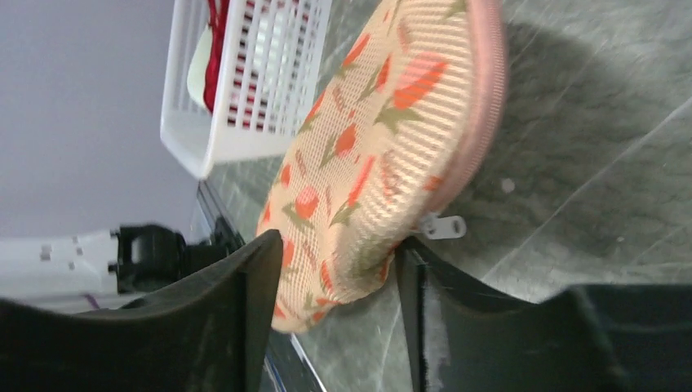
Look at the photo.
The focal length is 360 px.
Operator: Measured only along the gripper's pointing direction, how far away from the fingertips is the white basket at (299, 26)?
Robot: It's 23.8 centimetres.
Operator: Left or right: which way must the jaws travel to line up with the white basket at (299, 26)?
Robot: Easy: left.
